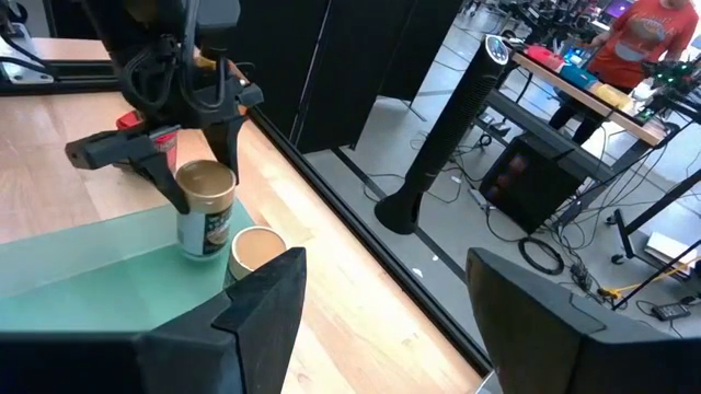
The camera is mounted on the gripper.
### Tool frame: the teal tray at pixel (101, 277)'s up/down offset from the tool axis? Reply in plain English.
A correction of 16.2 cm down.

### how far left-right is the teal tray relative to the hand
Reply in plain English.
From here, 28.9 cm to the left.

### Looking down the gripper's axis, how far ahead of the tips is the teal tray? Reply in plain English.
Still 23.7 cm.

